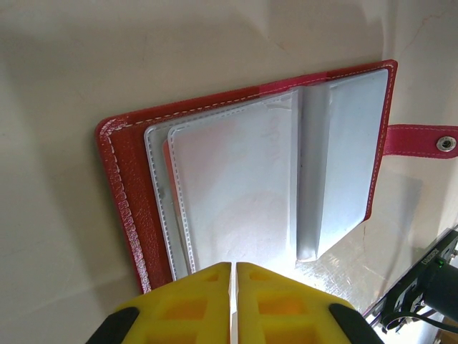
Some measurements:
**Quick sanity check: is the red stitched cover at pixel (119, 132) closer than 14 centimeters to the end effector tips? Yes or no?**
Yes

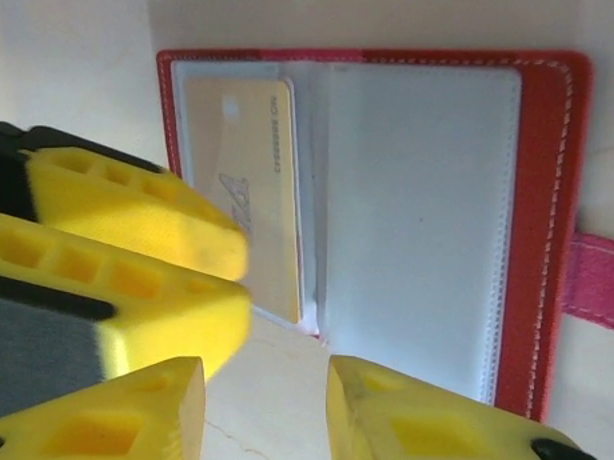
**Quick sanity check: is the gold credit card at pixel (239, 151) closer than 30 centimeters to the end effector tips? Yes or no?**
Yes

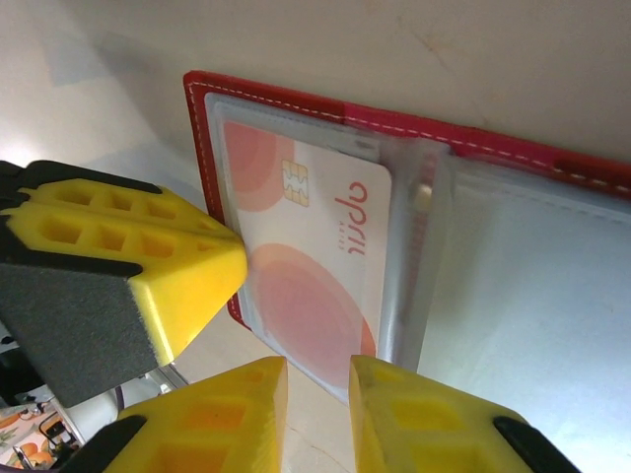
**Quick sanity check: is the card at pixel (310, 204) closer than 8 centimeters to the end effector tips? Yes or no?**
Yes

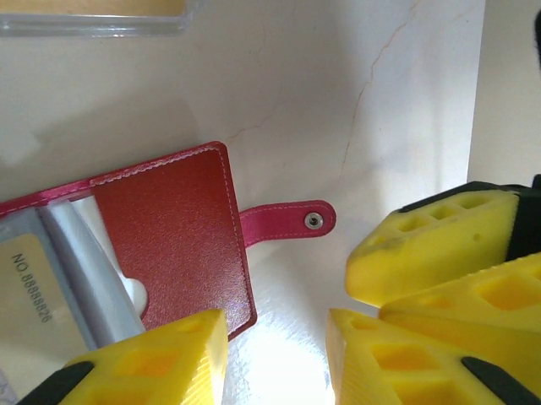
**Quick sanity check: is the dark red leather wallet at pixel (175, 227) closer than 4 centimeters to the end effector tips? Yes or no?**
No

